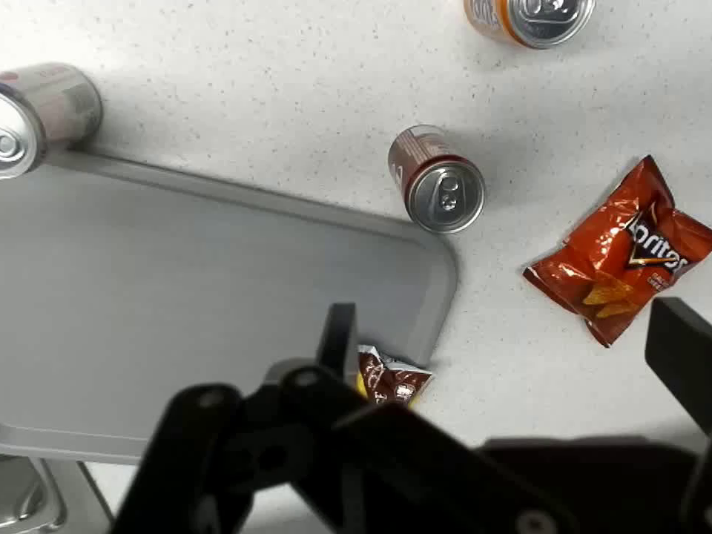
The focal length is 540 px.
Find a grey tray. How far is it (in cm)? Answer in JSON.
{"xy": [140, 280], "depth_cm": 47.0}
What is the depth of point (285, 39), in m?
0.402
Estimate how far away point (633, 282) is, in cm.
50.1
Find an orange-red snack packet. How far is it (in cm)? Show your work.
Location: (638, 243)
Edge pixels: (565, 308), (674, 208)
Apparent size = sqrt((674 - 565)^2 + (308 - 208)^2) = 148 px
True size ≈ 13.2 cm
Depth = focal length * true size / apparent size = 540 * 13.2 / 148 = 48.2 cm
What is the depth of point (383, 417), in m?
0.095
